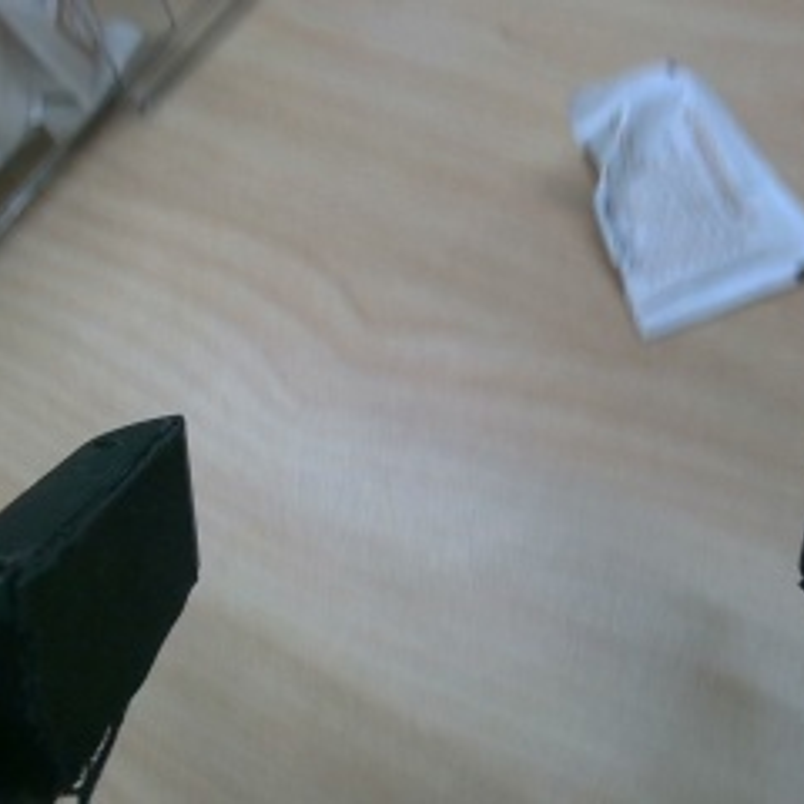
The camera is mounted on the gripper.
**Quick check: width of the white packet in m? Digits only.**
0.042

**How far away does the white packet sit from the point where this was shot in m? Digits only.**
0.174

